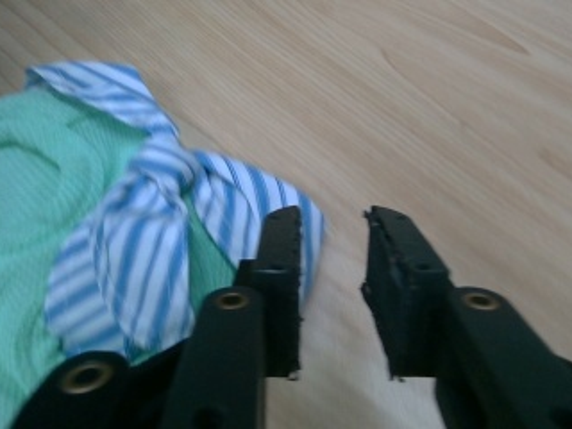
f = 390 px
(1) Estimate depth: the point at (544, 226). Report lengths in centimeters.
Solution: 15.3 centimeters
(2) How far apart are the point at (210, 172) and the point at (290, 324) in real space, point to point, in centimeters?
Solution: 9.3 centimeters
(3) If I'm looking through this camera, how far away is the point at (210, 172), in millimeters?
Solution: 157 millimeters
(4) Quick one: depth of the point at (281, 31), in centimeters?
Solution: 20.5 centimeters
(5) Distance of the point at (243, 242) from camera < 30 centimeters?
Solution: yes
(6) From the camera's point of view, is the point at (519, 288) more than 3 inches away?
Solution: yes
